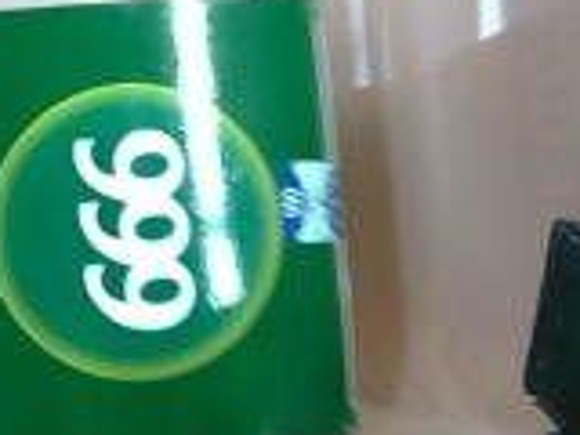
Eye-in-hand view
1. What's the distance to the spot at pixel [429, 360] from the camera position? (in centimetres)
24.7cm
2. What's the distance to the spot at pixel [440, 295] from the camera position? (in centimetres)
24.4cm
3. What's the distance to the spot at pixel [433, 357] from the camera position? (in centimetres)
24.7cm
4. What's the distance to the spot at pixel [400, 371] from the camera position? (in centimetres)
24.8cm
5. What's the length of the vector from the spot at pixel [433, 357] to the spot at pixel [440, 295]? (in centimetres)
1.9cm
